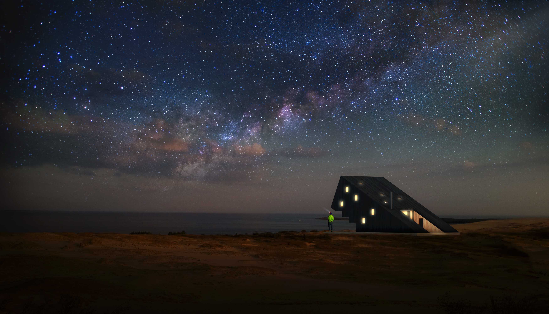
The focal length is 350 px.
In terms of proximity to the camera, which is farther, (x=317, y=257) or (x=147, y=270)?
(x=317, y=257)

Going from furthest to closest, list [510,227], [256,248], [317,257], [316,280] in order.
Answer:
[510,227], [256,248], [317,257], [316,280]

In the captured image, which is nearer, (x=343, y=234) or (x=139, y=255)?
(x=139, y=255)

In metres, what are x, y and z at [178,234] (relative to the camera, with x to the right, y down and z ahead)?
(-7.89, 6.37, 28.50)

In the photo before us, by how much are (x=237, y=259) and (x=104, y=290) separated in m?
7.57

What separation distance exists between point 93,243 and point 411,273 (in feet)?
50.2

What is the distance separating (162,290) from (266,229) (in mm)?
66102

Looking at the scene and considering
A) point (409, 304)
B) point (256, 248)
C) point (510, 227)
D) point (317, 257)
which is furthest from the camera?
point (510, 227)

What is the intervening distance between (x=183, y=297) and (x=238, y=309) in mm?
1832

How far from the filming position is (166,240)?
2161 centimetres

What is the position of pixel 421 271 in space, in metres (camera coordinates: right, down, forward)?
(5.82, 4.54, 13.78)

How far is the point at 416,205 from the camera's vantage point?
33750 millimetres

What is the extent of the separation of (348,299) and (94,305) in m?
6.02

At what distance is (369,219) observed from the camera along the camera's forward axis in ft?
106

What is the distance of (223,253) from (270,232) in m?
13.2

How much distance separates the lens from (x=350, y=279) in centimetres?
1182

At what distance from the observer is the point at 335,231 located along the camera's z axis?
33562 millimetres

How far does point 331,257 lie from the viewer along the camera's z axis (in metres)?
17.5

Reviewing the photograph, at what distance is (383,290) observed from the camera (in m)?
10.2

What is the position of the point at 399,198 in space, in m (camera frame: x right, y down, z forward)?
(12.31, 4.03, 34.19)

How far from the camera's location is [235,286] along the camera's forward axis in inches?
399

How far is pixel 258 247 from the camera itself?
2078 cm
